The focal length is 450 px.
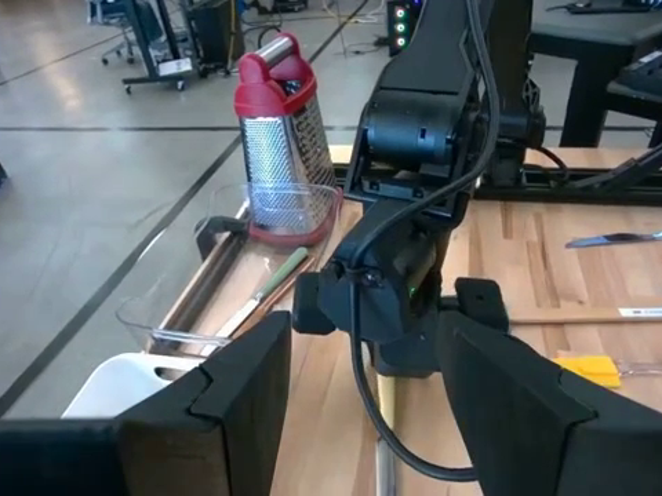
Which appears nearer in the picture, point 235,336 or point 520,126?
point 235,336

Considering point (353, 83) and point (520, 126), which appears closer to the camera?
point (520, 126)

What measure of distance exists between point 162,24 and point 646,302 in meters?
4.45

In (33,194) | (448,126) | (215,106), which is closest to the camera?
(448,126)

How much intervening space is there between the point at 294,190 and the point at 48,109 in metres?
4.36

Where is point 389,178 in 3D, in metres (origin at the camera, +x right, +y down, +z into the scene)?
(0.038, -0.046, 0.297)

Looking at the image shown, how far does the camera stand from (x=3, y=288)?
6.716ft

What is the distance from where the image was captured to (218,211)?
26.13 inches

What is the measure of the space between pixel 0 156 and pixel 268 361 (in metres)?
4.11

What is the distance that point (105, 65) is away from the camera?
491.4 centimetres

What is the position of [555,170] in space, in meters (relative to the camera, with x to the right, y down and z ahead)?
(0.342, -0.119, 0.685)

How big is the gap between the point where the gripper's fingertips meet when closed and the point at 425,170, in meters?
0.20

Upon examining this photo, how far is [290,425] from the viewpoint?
41.7cm

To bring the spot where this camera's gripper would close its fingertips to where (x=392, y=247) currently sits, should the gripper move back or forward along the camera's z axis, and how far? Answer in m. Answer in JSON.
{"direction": "forward", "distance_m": 0.160}

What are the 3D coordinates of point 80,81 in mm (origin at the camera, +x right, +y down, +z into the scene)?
(-2589, -1716, 4554)

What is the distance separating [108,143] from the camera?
10.675 ft

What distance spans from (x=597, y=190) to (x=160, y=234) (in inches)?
81.10

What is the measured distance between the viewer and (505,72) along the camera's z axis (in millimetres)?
523

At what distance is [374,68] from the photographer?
389.4 centimetres

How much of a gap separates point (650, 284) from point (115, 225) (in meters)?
2.43

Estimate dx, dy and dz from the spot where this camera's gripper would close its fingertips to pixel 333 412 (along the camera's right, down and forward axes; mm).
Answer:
(-7, 137, 313)

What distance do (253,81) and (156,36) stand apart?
166.06 inches

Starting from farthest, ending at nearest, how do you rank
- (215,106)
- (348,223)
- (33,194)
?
(215,106) → (33,194) → (348,223)

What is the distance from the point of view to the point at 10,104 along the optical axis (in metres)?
4.21

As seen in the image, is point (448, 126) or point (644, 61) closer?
point (448, 126)

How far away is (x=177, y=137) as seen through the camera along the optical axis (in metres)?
3.25

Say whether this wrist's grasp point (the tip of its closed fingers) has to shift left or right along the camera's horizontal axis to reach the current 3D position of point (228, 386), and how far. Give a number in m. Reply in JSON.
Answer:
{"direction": "left", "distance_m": 0.024}
